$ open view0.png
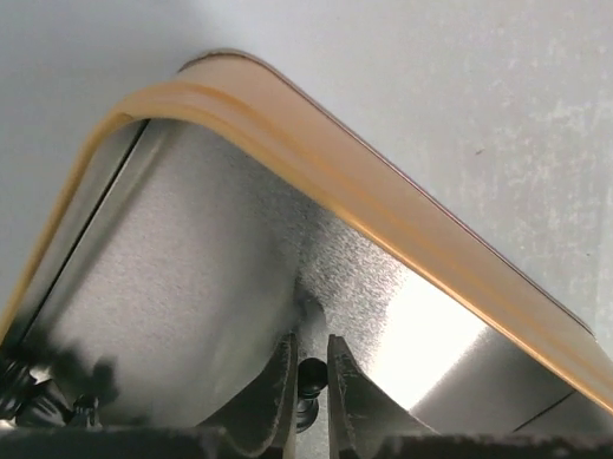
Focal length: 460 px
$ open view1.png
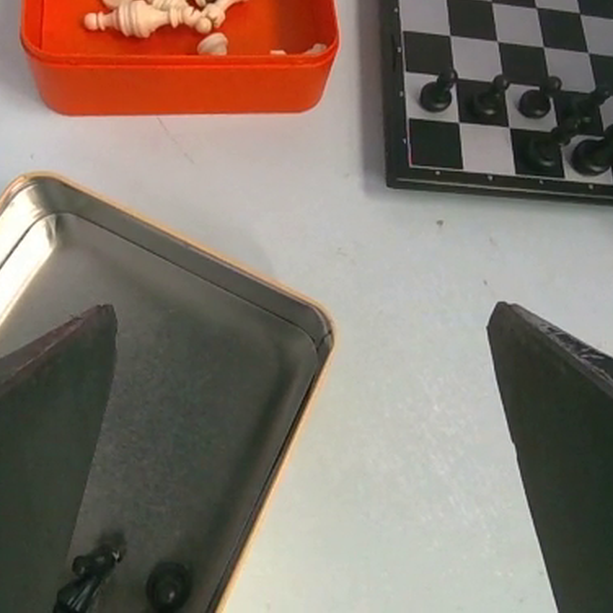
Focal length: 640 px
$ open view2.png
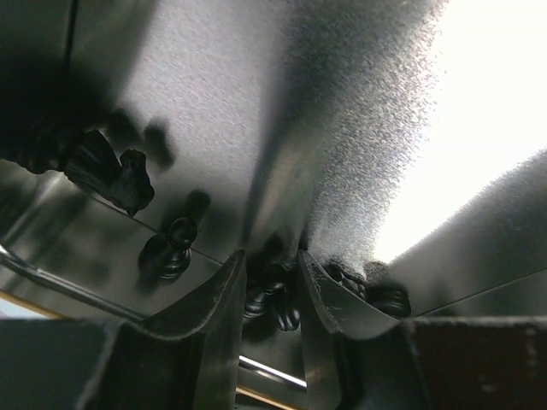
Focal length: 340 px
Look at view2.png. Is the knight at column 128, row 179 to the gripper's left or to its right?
left

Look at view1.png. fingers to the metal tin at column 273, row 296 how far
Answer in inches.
7.2

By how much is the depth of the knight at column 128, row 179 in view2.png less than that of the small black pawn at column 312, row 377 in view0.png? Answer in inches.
1.1

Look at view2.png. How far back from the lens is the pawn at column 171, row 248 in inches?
5.5

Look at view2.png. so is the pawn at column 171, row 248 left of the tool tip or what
Yes.

